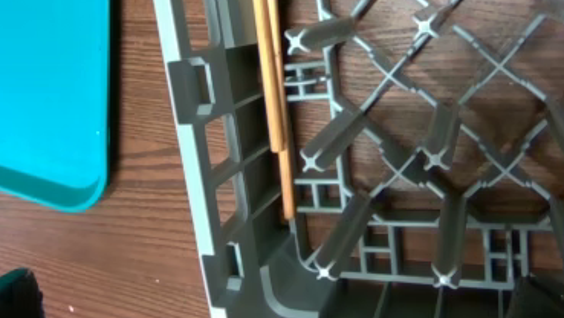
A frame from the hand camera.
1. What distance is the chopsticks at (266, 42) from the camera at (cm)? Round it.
28
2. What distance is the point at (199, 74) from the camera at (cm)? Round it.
25
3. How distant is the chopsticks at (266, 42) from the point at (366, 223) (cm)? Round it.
12
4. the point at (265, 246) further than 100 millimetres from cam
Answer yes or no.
yes
